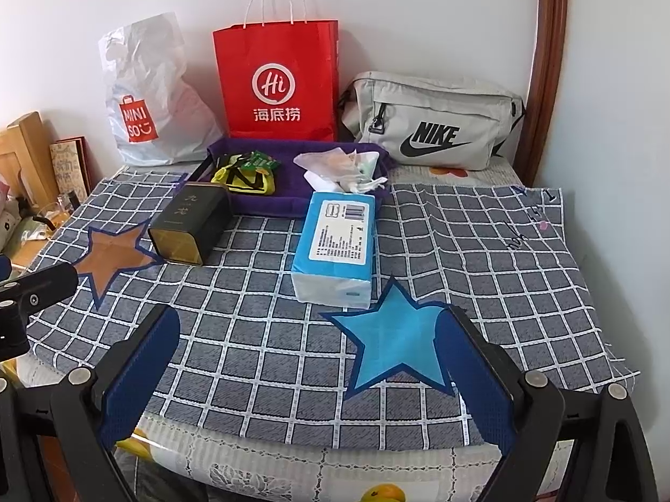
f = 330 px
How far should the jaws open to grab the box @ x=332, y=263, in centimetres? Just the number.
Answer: 8.8
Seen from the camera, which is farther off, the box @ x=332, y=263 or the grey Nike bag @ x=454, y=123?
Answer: grey Nike bag
